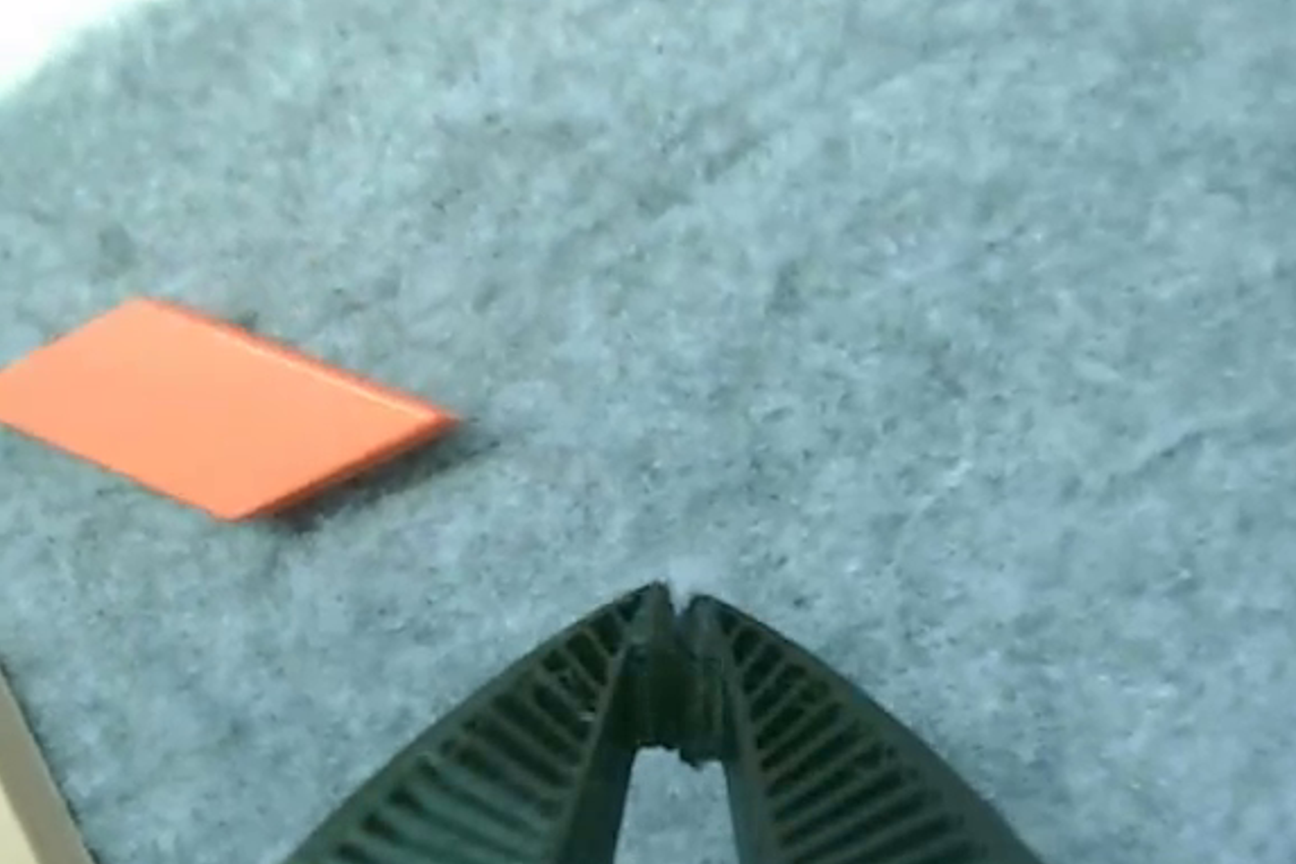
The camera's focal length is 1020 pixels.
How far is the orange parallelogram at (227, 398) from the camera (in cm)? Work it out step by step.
Physical size ~ 2.6 cm
Endpoints: (186, 503), (253, 333)
Size in the image = sqrt((253 - 186)**2 + (503 - 333)**2) = 183 px
Depth = focal length * physical size / size in the image = 1020 * 2.6 / 183 = 14.5 cm
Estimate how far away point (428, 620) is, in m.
0.15
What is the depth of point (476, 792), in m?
0.09
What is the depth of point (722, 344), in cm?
14.4
